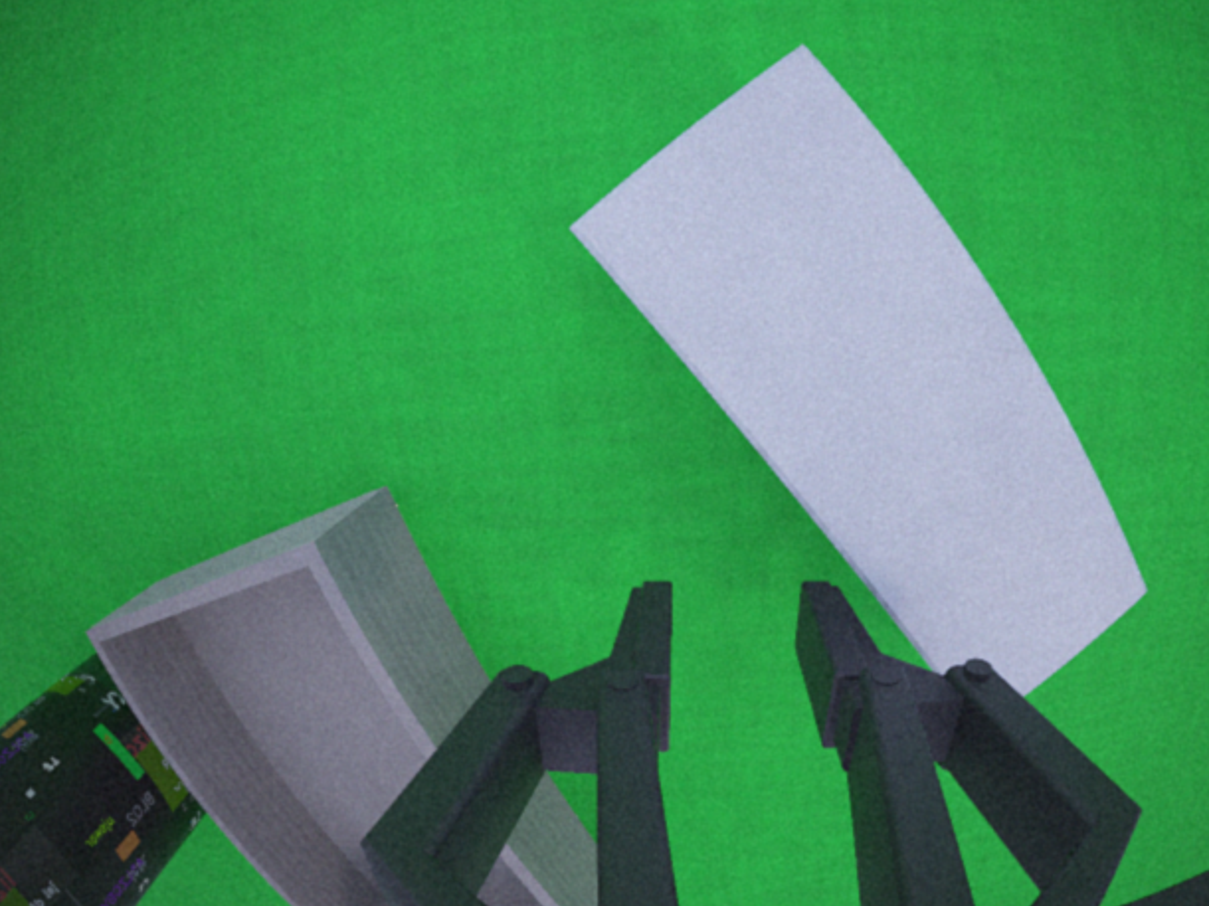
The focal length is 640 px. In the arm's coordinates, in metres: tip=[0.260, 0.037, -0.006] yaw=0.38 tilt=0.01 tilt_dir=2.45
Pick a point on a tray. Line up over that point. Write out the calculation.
Tray: at (315, 711)
Where the gripper would land: (730, 585)
Gap right in the picture ≈ -0.107 m
Gap up in the picture ≈ -0.044 m
Picture right, in the arm's axes = (cos(yaw), sin(yaw)) = (cos(0.38), sin(0.38)) = (0.929, 0.371)
Picture up, in the arm's axes = (-sin(yaw), cos(yaw)) = (-0.371, 0.929)
Move = gap right * picture right + gap up * picture up = -0.107 * (0.929, 0.371) + (-0.044) * (-0.371, 0.929) = (-0.083, -0.081) m
Target = tip + move = (0.260, 0.037) + (-0.083, -0.081) = (0.177, -0.044) m
Distance to move = sqrt((-0.083)^2 + (-0.081)^2) = 0.116 m
Lined up before moving (within 0.02 m)? 0.116 >= 0.02, so no
